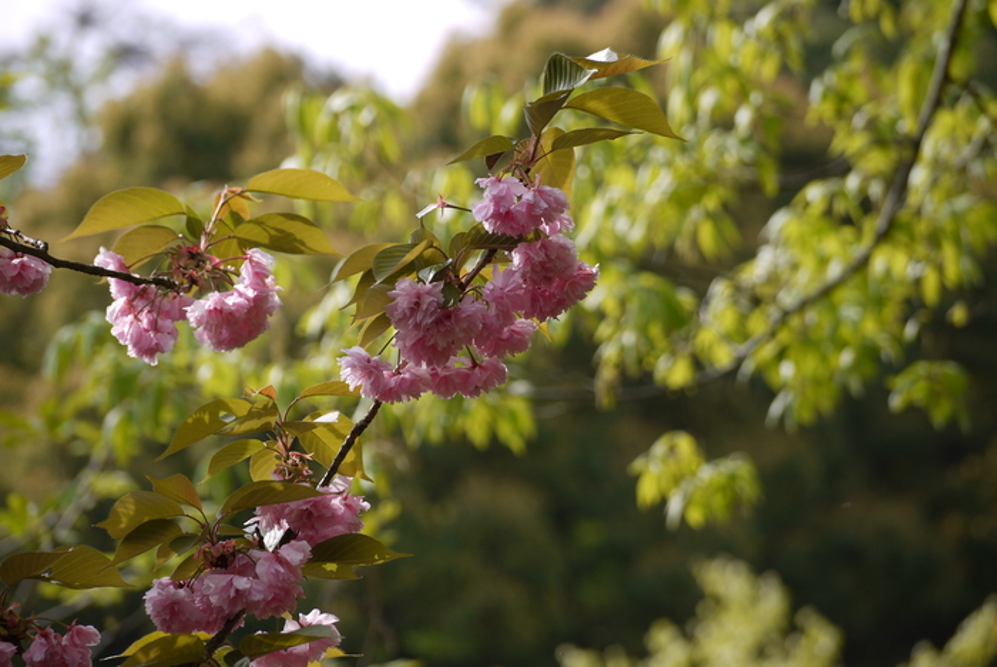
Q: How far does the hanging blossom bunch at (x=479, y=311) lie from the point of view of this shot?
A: Approx. 539 mm.
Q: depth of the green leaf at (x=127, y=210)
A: Approx. 594 mm.
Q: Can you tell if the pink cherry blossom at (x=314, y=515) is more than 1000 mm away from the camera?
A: No.
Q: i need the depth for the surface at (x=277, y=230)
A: Approx. 621 mm.
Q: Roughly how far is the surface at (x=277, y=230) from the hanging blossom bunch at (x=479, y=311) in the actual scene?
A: Approx. 146 mm.
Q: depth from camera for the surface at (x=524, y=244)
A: Approx. 545 mm.
